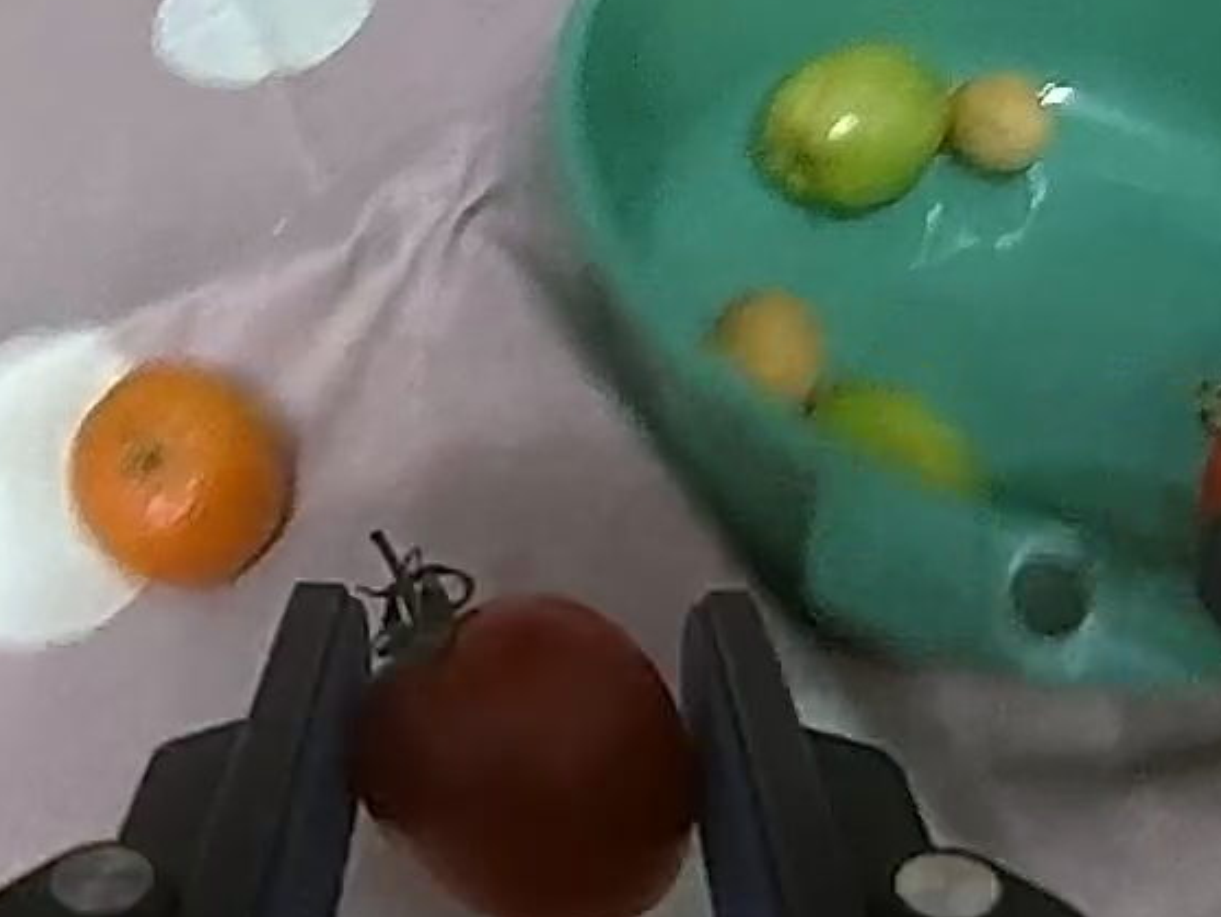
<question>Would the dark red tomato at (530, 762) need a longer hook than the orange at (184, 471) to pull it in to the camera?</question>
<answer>No.</answer>
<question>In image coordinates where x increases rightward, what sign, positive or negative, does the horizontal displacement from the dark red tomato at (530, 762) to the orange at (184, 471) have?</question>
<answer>Negative.</answer>
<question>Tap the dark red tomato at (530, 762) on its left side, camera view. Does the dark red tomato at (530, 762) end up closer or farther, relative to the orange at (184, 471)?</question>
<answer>Farther.</answer>
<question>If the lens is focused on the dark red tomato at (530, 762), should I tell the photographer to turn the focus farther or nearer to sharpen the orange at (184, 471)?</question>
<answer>Farther.</answer>
